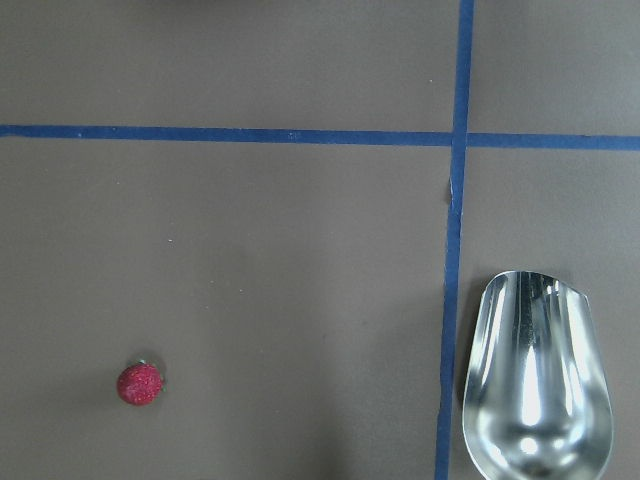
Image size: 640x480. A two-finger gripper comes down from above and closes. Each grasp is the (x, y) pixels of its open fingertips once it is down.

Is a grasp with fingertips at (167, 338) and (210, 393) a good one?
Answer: No

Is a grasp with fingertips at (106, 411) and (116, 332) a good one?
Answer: No

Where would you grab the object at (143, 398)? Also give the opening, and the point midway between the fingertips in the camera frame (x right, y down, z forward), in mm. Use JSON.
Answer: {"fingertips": [[123, 353], [166, 406]], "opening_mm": 53, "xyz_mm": [-136, 110, 358]}

